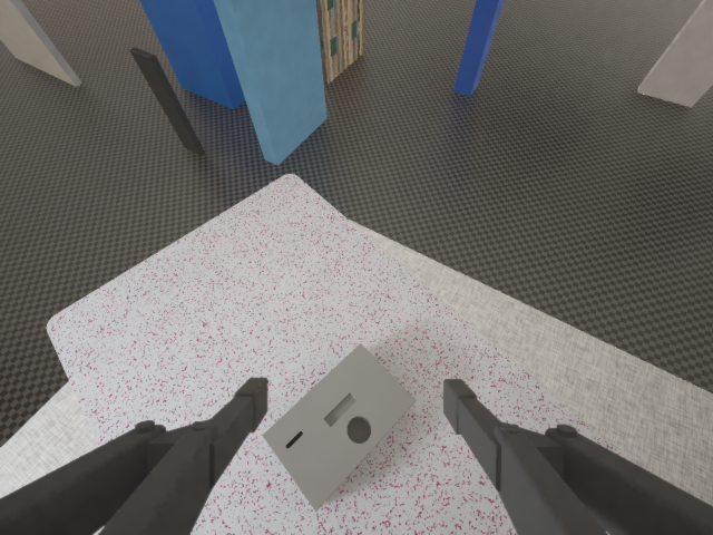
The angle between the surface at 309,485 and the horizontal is 0 deg.
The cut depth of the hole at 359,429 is 21 mm.
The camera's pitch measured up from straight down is 31 deg.
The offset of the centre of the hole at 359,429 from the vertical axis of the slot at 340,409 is 26 mm.
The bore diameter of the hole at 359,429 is 24 mm.
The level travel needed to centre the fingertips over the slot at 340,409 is 28 mm.
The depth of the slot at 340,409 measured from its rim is 6 mm.
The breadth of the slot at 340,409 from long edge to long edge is 11 mm.
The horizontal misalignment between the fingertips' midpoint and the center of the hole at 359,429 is 3 mm.
